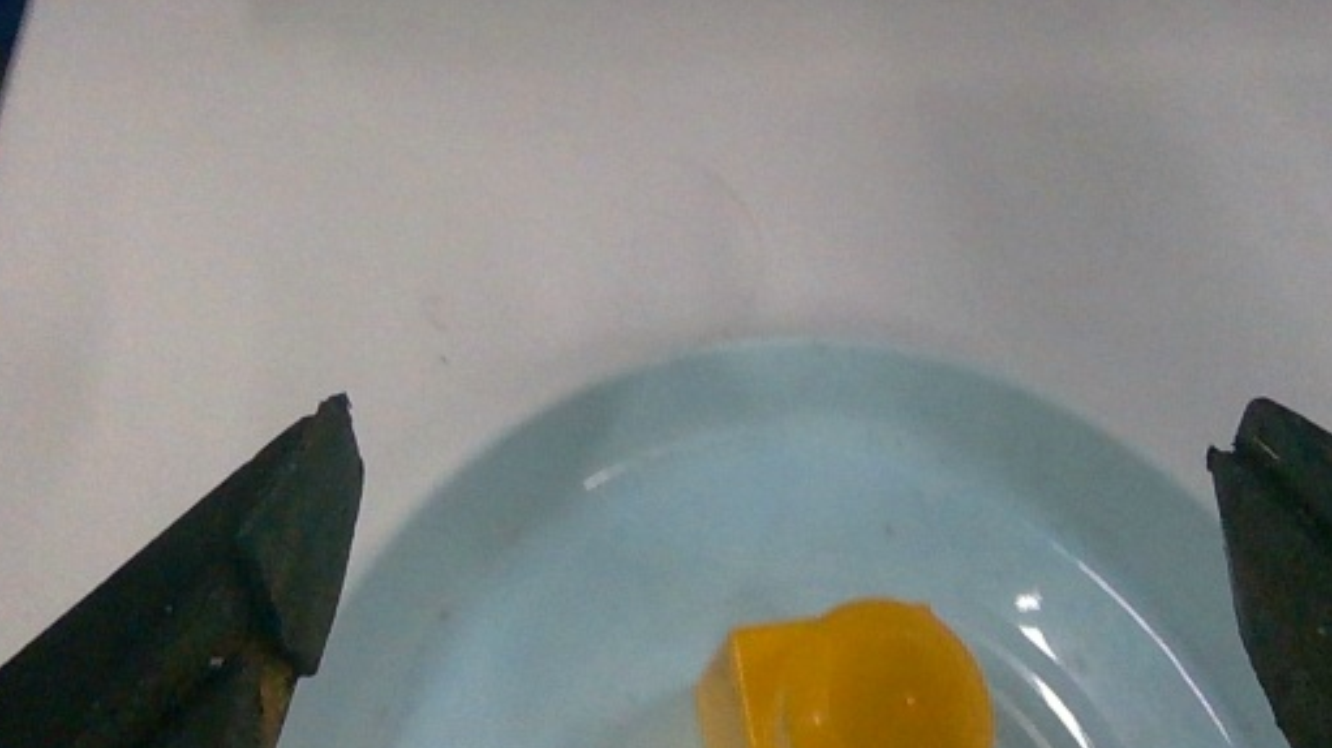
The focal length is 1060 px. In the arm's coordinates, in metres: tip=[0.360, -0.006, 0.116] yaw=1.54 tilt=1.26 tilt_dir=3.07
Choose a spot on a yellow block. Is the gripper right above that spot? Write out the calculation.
Yellow block: at (851, 718)
Spot straight below the gripper: (709, 664)
Error right in the image ≈ 0.015 m
Error up in the image ≈ -0.012 m
Image right, in the arm's axes = (cos(yaw), sin(yaw)) = (cos(1.54), sin(1.54)) = (0.031, 1.000)
Image up, in the arm's axes = (-sin(yaw), cos(yaw)) = (-1.000, 0.031)
Move = error right × image right + error up × image up = 0.015 × (0.031, 1.000) + (-0.012) × (-1.000, 0.031) = (0.012, 0.015) m
New position = tip + move = (0.360, -0.006) + (0.012, 0.015) = (0.372, 0.009) m
Distance to move = √(0.012² + 0.015²) = 0.019 m
Lined up (within 0.02 m)? 0.019 < 0.02, so yes
